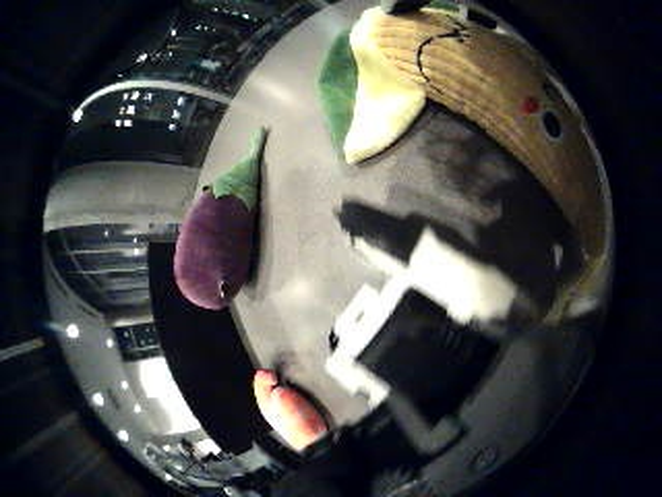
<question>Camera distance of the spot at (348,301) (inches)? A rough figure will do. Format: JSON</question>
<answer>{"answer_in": 4}</answer>
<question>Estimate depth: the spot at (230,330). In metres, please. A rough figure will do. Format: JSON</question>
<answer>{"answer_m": 0.23}</answer>
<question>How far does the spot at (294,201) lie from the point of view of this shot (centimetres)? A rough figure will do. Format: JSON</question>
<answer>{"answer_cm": 13}</answer>
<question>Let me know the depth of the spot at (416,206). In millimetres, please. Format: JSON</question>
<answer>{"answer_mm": 76}</answer>
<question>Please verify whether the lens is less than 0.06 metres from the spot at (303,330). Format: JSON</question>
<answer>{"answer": false}</answer>
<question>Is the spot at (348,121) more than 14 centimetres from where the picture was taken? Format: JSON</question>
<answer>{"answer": false}</answer>
